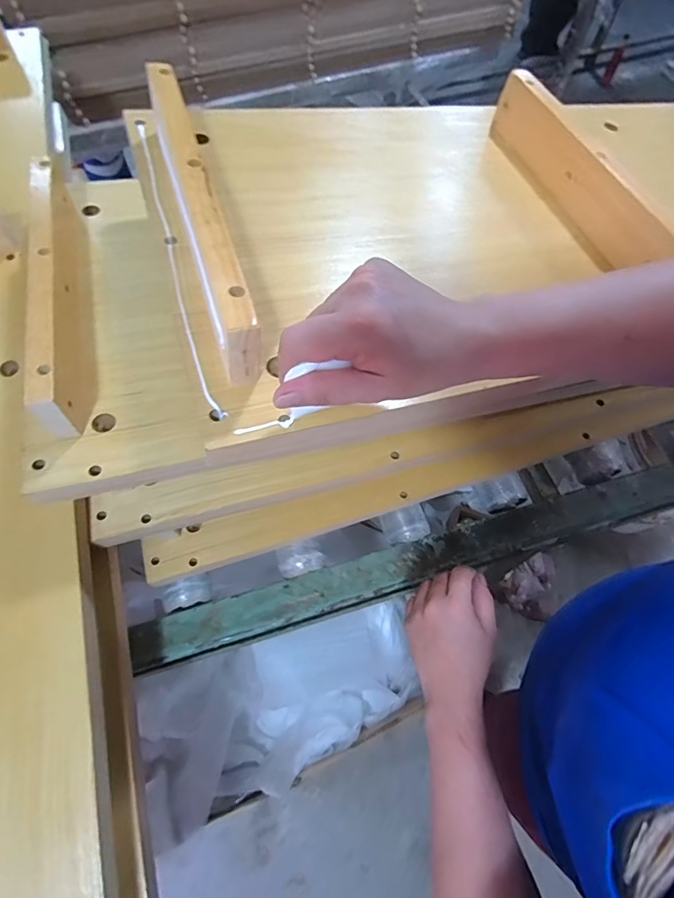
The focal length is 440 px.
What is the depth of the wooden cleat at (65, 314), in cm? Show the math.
Opposite edges: (57, 158), (57, 437)
True span ≈ 25.9 cm
Span in pixels = 437 − 158 = 279 px
Distance from the camera = focal length × true span ÷ span in pixels = 440 × 25.9 ÷ 279 = 40.8 cm
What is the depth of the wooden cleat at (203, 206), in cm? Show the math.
Opposite edges: (159, 64), (253, 383)
True span ≈ 26.0 cm
Span in pixels = √((253 − 159)² + (383 − 64)²) = 333 px
Distance from the camera = focal length × true span ÷ span in pixels = 440 × 26.0 ÷ 333 = 34.4 cm
